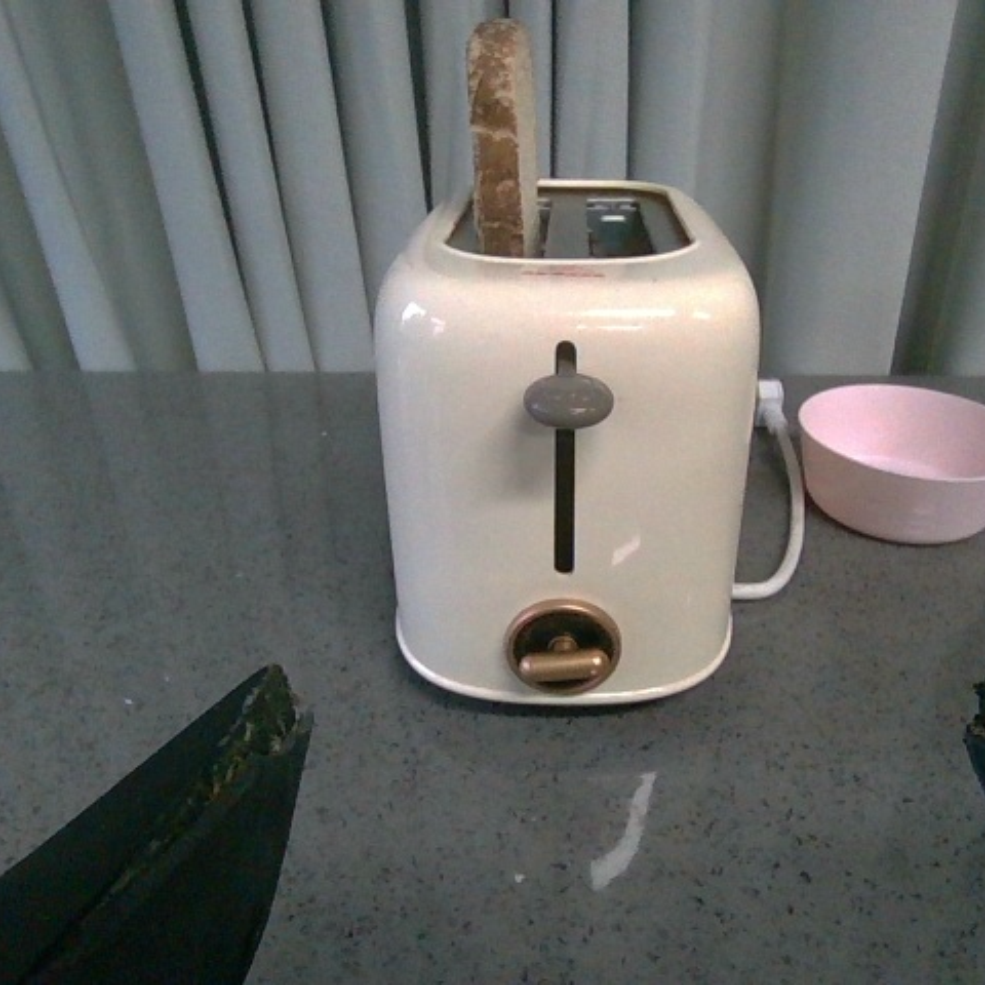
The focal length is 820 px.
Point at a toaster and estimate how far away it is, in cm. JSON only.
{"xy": [565, 390], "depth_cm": 22.0}
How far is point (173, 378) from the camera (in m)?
0.61
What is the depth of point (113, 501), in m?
0.45
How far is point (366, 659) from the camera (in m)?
0.34
